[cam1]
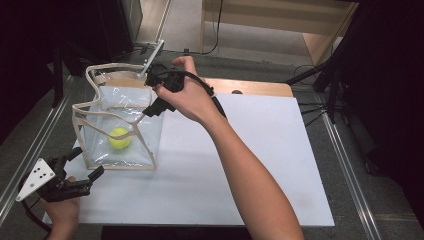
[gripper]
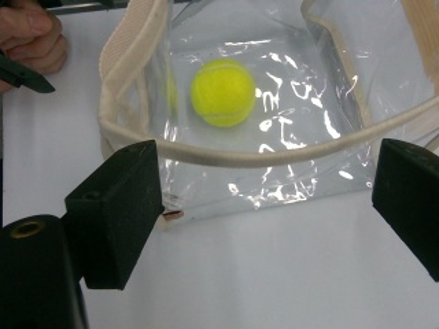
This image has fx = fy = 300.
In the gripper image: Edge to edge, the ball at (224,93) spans 63 mm.
